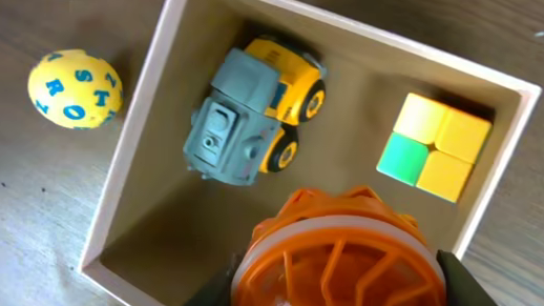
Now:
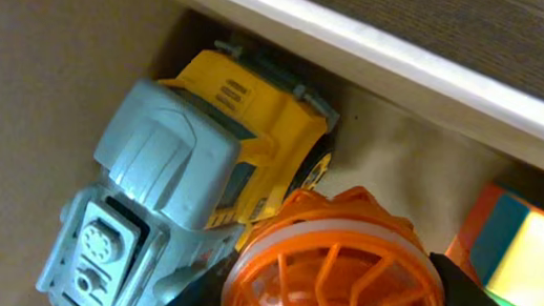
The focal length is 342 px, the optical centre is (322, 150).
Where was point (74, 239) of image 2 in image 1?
[201, 125]
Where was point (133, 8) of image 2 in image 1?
[225, 17]
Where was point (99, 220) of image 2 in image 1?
[217, 110]
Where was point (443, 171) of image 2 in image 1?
[386, 100]
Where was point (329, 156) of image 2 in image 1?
[322, 93]
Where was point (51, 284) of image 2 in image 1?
[189, 149]
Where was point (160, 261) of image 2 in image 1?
[244, 130]
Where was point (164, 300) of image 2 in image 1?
[245, 150]
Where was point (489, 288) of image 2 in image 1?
[397, 133]
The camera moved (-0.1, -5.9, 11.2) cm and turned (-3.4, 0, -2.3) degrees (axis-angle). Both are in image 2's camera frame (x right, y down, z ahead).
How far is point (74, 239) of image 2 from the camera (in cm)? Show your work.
In image 1: (201, 125)
Lens distortion: small
Corrected for the turn = (201, 125) rotated by (3.4, 0, 2.3) degrees = (202, 100)
Disparity in y = 100 - 239 = -139 px
Pixels from centre = 100 - 150 = -50 px
Depth = (focal length × move down - pixels from centre × move ahead) / disparity = (342 × (-5.9) - (-50) × 11.2) / (-139) = (-2017.8 - (-560)) / (-139) = -1457.8 / (-139) = 10.5 cm
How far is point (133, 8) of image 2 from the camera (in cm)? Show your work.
In image 1: (225, 17)
Lens distortion: small
Corrected for the turn = (225, 17) rotated by (3.4, 0, 2.3) degrees = (228, -11)
Disparity in x = 228 - 133 = 95 px
Pixels from centre = 228 - 322 = -94 px
Depth = (focal length × move right - pixels from centre × move ahead) / disparity = (342 × (-0.1) - (-94) × 11.2) / 95 = (-34.2 - (-1052.8)) / 95 = 1018.6 / 95 = 10.7 cm
